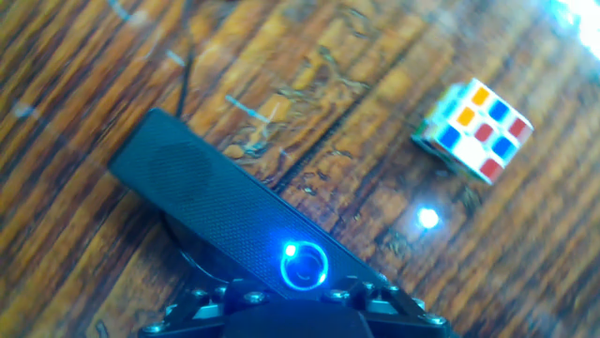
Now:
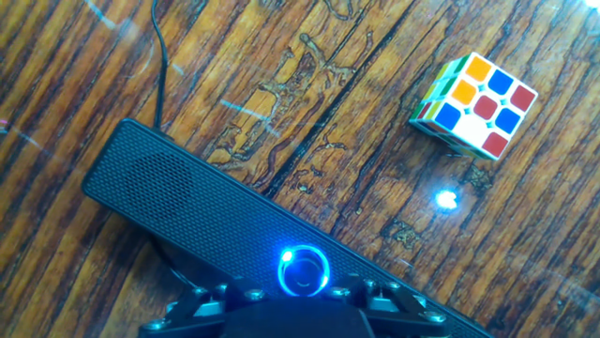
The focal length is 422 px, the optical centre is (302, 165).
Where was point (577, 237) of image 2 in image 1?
[553, 263]
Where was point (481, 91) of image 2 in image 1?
[481, 117]
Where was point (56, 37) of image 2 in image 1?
[89, 25]
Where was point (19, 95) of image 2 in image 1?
[49, 75]
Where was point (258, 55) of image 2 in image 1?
[278, 62]
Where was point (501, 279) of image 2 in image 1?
[480, 295]
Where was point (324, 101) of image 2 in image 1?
[336, 111]
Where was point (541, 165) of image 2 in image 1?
[528, 193]
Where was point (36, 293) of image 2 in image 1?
[43, 262]
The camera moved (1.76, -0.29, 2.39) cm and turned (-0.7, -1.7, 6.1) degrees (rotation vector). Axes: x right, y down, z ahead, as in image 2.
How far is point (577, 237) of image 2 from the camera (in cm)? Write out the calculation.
Match in image 1: (553, 263)
Lens distortion: small
With the camera's turn undone = (553, 263) rotated by (0.7, 1.7, -6.1) degrees = (579, 231)
Shift in y = 231 - 237 = -6 px, too small to triangulate
Estimated depth ≈ 36.2 cm
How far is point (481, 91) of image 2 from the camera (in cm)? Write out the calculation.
Match in image 1: (481, 117)
Lens distortion: small
With the camera's turn undone = (481, 117) rotated by (0.7, 1.7, -6.1) degrees = (490, 91)
Shift in x = 490 - 481 = 9 px, too small to triangulate
Estimated depth ≈ 29.3 cm
